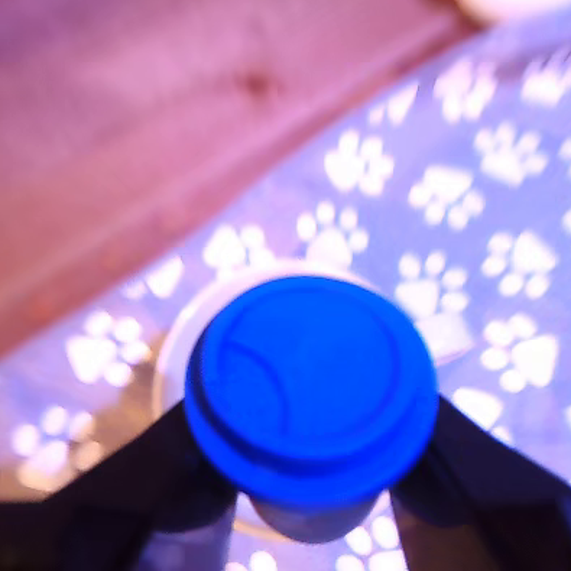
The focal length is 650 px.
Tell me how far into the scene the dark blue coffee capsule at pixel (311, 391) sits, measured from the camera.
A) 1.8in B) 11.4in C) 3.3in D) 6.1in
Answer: C
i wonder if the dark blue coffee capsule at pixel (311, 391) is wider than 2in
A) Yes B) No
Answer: B
